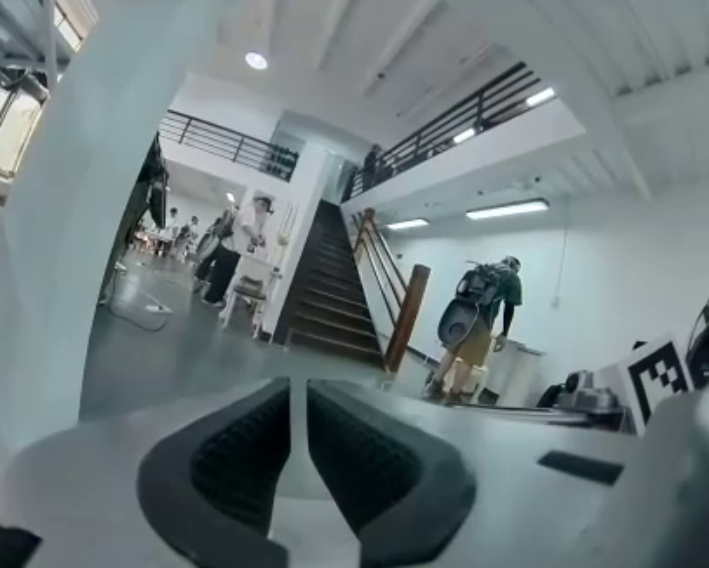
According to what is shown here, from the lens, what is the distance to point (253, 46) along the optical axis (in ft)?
14.56

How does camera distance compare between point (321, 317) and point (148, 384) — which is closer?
point (148, 384)

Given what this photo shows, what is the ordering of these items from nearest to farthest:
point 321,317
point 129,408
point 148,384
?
1. point 129,408
2. point 148,384
3. point 321,317

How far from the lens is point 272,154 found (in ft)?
20.02

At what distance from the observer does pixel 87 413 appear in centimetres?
62.3

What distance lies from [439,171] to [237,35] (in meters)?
5.54

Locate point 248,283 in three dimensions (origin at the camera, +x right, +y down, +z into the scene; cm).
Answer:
(-112.9, 0.4, 265.7)

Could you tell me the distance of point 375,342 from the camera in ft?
11.16

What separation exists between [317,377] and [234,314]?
147.0cm

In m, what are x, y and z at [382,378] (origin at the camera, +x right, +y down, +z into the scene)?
(0.299, 0.968, 2.683)

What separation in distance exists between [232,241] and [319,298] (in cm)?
134.2

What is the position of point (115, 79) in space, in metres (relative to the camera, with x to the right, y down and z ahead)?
(-0.504, -0.451, 0.323)

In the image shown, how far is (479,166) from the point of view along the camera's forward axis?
2.61 metres

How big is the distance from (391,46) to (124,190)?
641.4 cm

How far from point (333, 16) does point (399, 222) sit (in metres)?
4.51

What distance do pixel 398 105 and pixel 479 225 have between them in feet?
15.12

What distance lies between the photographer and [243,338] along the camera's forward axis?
2.27 m

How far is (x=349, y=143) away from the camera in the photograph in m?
6.86

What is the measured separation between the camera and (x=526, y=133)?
6.598ft

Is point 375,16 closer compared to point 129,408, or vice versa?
point 129,408

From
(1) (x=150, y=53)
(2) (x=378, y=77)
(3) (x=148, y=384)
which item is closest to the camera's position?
(1) (x=150, y=53)

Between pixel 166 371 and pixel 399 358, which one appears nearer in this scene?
pixel 166 371

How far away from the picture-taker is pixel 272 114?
5.81 metres
